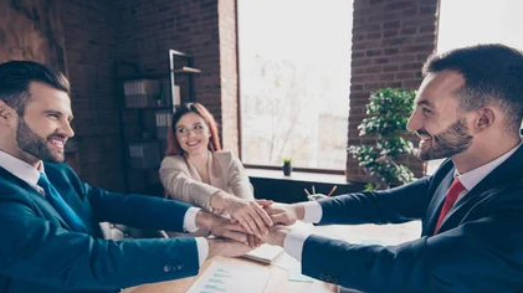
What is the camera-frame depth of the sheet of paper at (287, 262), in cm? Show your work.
Edge pixels: (280, 254), (299, 267)
Actual span across the view ≈ 9.7 cm
Span in pixels = √((299 - 280)² + (267 - 254)²) = 23 px
Focal length ≈ 330 px
Depth = focal length × actual span / span in pixels = 330 × 9.7 / 23 = 139.2 cm
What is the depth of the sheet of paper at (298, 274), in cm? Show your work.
Edge pixels: (287, 279), (314, 279)
Actual span across the view ≈ 10.2 cm
Span in pixels = 314 - 287 = 27 px
Depth = focal length × actual span / span in pixels = 330 × 10.2 / 27 = 124.7 cm
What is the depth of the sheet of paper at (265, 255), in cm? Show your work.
Edge pixels: (242, 256), (282, 250)
Actual span across the view ≈ 18.0 cm
Span in pixels = √((282 - 242)² + (256 - 250)²) = 40 px
Depth = focal length × actual span / span in pixels = 330 × 18.0 / 40 = 148.5 cm
